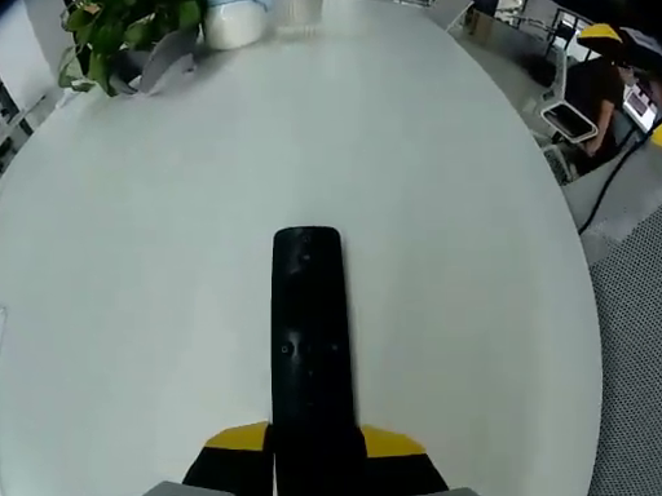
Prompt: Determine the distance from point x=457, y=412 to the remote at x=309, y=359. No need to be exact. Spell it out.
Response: Nine centimetres

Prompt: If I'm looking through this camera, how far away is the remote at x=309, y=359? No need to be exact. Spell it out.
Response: Eleven centimetres

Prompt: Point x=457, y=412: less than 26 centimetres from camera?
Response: Yes

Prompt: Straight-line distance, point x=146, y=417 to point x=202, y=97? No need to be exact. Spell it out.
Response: Thirty-three centimetres

